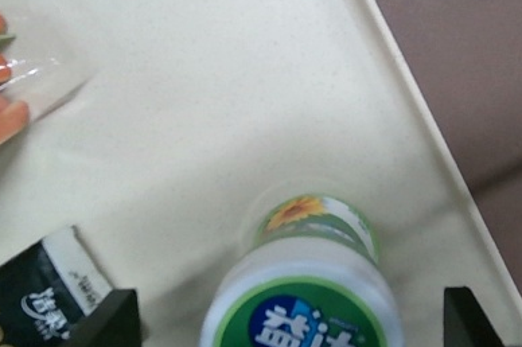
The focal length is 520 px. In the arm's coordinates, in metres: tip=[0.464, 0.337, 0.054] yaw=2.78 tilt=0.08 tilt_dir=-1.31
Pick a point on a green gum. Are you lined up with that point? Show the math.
Green gum: pixel (300, 343)
Where the gripper would land: (296, 293)
Gap right in the picture: about 0.004 m
Gap up in the picture: about -0.004 m
Picture right, in the arm's axes = (cos(yaw), sin(yaw)) = (cos(2.78), sin(2.78)) = (-0.935, 0.354)
Picture up, in the arm's axes = (-sin(yaw), cos(yaw)) = (-0.354, -0.935)
Move = gap right * picture right + gap up * picture up = 0.004 * (-0.935, 0.354) + (-0.004) * (-0.354, -0.935) = (-0.002, 0.005) m
Goal = tip + move = (0.464, 0.337) + (-0.002, 0.005) = (0.462, 0.342) m
Distance to move = sqrt((-0.002)^2 + 0.005^2) = 0.005 m
Lined up (within 0.02 m)? 0.005 < 0.02, so yes
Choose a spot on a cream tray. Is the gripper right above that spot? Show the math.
Cream tray: pixel (203, 34)
Where the gripper would land: (296, 293)
Gap right in the picture: about -0.042 m
Gap up in the picture: about 0.083 m
Picture right, in the arm's axes = (cos(yaw), sin(yaw)) = (cos(2.78), sin(2.78)) = (-0.935, 0.354)
Picture up, in the arm's axes = (-sin(yaw), cos(yaw)) = (-0.354, -0.935)
Move = gap right * picture right + gap up * picture up = -0.042 * (-0.935, 0.354) + 0.083 * (-0.354, -0.935) = (0.010, -0.092) m
Goal = tip + move = (0.464, 0.337) + (0.010, -0.092) = (0.474, 0.245) m
Distance to move = sqrt(0.010^2 + (-0.092)^2) = 0.093 m
Lined up (within 0.02 m)? 0.093 >= 0.02, so no
